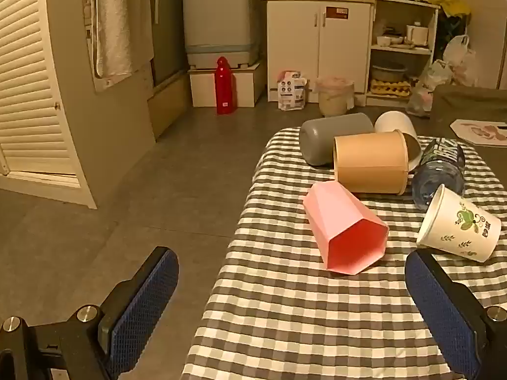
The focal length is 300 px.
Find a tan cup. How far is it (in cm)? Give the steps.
Location: (371, 163)
Edges: (334, 162), (408, 162)
Apparent size = 408 - 334 = 74 px
Real size ~ 9.1 cm
Distance from the camera = focal length * real size / apparent size = 300 * 9.1 / 74 = 36.9 cm
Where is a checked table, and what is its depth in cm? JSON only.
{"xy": [302, 347], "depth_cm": 21.4}
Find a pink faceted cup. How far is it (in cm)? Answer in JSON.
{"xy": [344, 229], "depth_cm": 25.5}
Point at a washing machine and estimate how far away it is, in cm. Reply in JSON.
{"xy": [221, 13], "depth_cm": 175.8}
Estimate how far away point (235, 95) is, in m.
2.04
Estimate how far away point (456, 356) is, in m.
0.06
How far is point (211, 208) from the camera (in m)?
1.16
